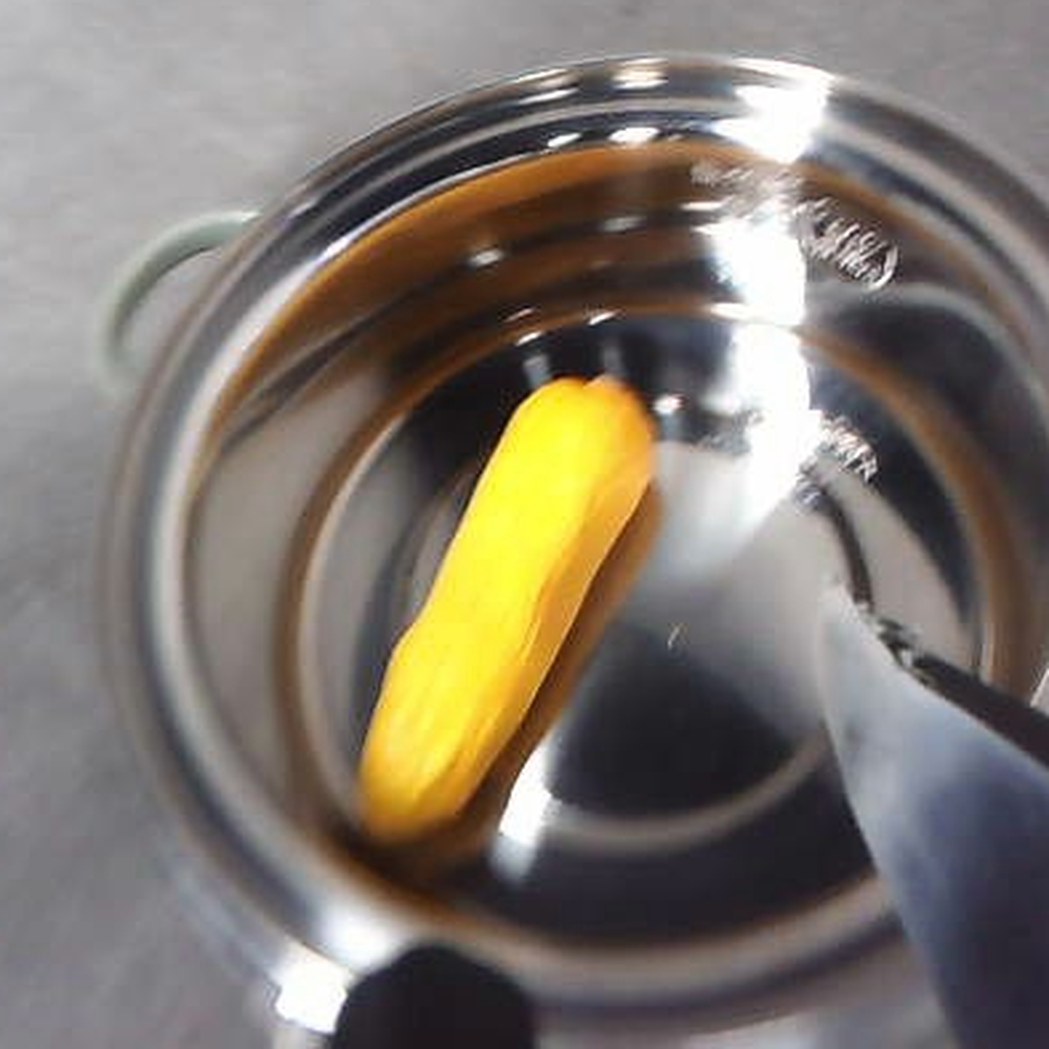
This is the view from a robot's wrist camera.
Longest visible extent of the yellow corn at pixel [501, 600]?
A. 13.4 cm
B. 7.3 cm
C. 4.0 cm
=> A. 13.4 cm
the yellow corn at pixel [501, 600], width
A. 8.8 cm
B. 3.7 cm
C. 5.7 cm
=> B. 3.7 cm
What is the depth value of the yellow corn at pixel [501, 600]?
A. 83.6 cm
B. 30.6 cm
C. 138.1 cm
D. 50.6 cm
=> B. 30.6 cm
